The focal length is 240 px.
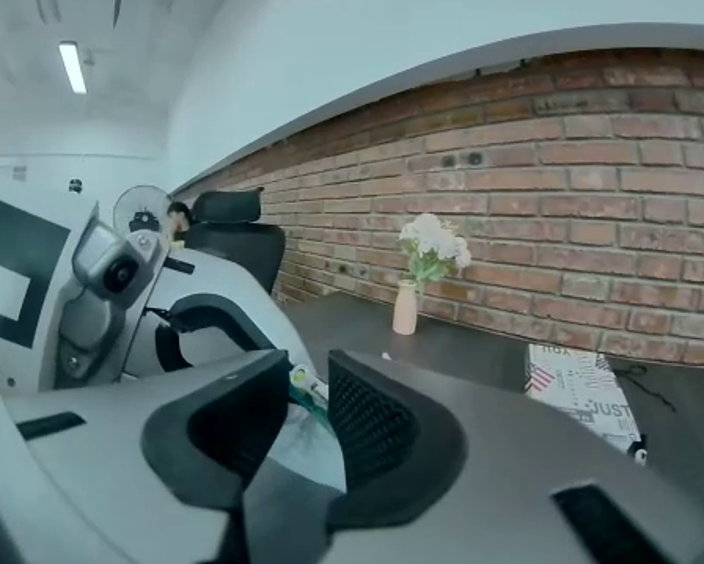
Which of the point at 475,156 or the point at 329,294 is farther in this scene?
the point at 329,294

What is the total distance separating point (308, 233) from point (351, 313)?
454 mm

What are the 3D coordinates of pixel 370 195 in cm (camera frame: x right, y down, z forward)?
(6.7, -29.2, 77.5)

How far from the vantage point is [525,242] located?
51.9cm

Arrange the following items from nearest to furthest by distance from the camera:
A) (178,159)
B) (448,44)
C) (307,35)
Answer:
(448,44)
(307,35)
(178,159)

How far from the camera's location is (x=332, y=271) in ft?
3.162

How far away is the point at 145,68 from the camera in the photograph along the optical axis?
1.525 m

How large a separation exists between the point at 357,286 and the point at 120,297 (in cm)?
82.3

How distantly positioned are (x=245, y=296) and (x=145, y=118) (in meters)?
4.550

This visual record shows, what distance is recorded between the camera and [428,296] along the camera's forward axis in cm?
71.9

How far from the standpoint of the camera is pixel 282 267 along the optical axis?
1.209m

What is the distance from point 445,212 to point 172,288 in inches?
26.14

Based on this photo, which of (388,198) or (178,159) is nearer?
(388,198)

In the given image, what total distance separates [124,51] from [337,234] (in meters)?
3.442

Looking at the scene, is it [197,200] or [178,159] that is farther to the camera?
[178,159]

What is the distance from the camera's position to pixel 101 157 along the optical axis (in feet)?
6.719

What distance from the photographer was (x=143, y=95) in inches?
79.53

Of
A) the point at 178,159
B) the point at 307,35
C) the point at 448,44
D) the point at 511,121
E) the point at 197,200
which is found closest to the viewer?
the point at 448,44

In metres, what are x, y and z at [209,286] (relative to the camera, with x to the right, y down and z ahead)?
(-0.076, 0.005, 0.114)

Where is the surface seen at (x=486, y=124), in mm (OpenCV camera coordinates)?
(361, -379, 495)

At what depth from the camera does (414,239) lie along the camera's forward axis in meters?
0.525

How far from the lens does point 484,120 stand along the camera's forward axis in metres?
0.492

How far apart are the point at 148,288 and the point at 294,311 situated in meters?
0.656
